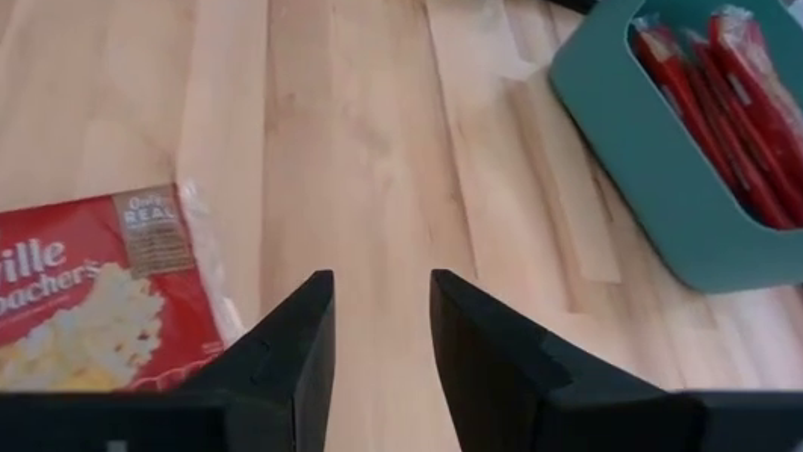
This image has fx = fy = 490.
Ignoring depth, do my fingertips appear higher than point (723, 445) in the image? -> yes
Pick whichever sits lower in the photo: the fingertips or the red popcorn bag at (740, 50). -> the fingertips
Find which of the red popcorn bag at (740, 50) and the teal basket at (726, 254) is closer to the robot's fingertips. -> teal basket
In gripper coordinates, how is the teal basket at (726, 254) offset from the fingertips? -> right 26.1 cm, down 9.7 cm, forward 21.2 cm
